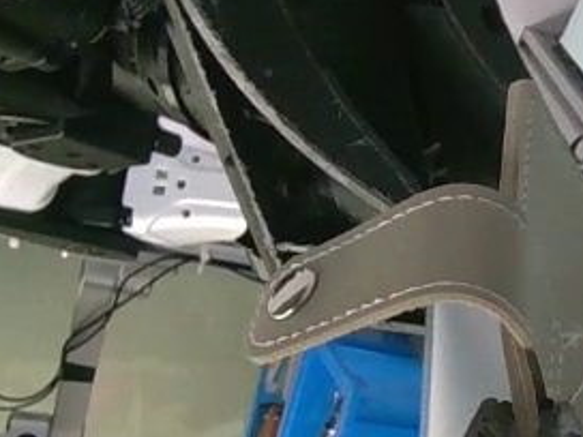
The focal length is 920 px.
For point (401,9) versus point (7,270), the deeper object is point (7,270).
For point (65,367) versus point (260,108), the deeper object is point (65,367).
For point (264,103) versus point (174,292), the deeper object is point (174,292).
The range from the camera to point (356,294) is 0.138 metres.
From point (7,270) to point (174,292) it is 0.235 metres.
